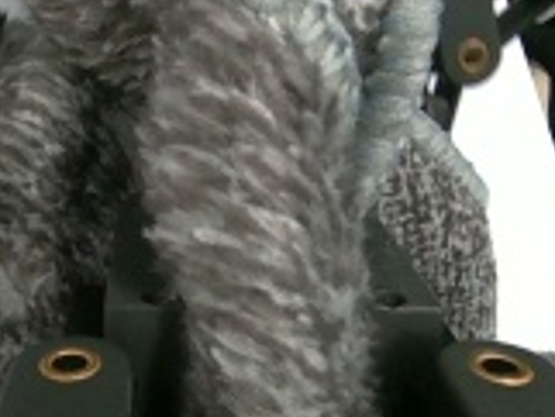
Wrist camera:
[request] Determine whether the surface at (60, 377) is positioned at a distance of less than 3 centimeters from the camera.
[reply] no
[request] Say the depth of the surface at (218, 294). Give it in cm. Number only.
[reply] 7.6
[request] Give the 3D distance separating the surface at (49, 277) and the surface at (125, 187). Give it in cm. Number only.
[reply] 1.6
[request] Please tell me the depth of the surface at (267, 211) as seen from the camera. Give it in cm. Number only.
[reply] 7.7
[request] What's the distance to the surface at (49, 277) from the camera position, in cm? Number only.
[reply] 9.7
[request] Distance between the surface at (60, 377) and the surface at (342, 311) please
Give it in cm. Number only.
[reply] 2.9
[request] Say whether the surface at (132, 380) sits closer to the lens than the surface at (125, 187) does.
[reply] yes
